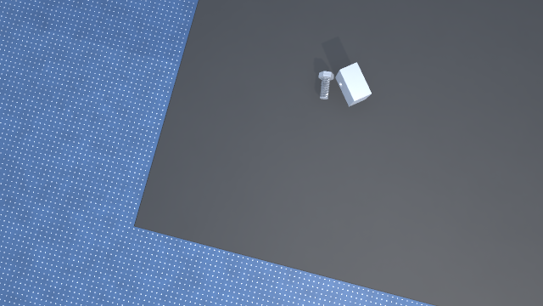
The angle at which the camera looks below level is 85°.
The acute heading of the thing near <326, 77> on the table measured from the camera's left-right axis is 83°.
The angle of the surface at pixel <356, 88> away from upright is 90°.
